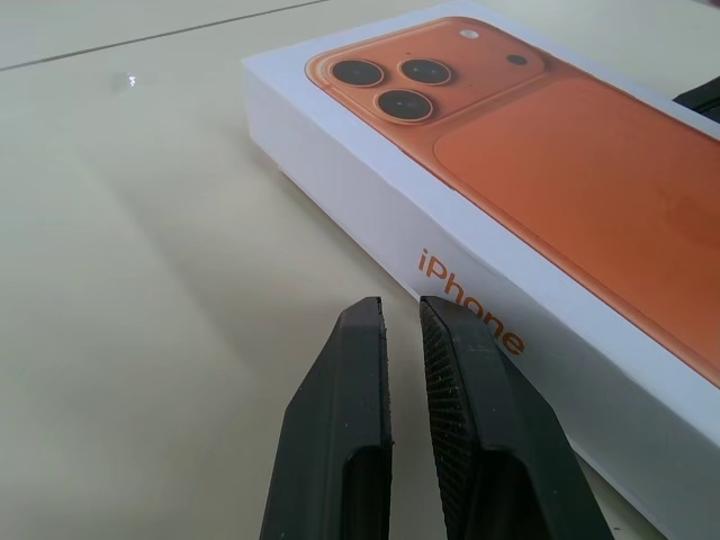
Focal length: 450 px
- What's the spatial distance between the spot at pixel x=286, y=260 and the spot at pixel x=452, y=244?
[A] 17 millimetres
[B] 53 millimetres
[C] 30 millimetres
- B
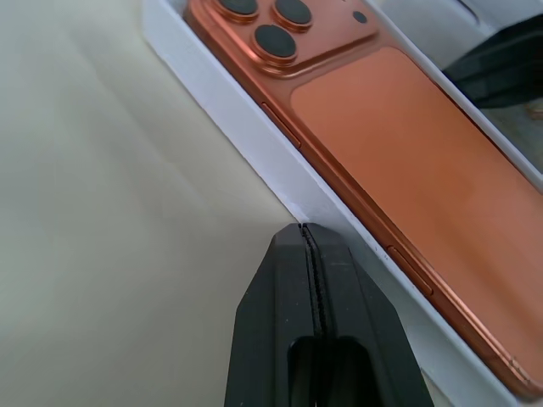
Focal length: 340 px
- What's the spatial distance between the spot at pixel x=79, y=175 and the spot at pixel x=353, y=138?
[A] 77 millimetres
[B] 42 millimetres
- A
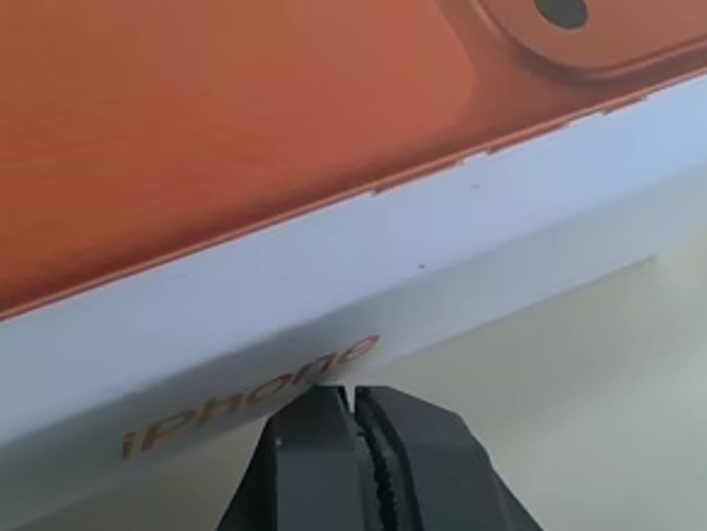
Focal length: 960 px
- What's the spatial distance between the spot at pixel x=691, y=314 and the spot at pixel x=206, y=276?
[A] 52 millimetres
[B] 99 millimetres
[C] 28 millimetres
[D] 189 millimetres
- B
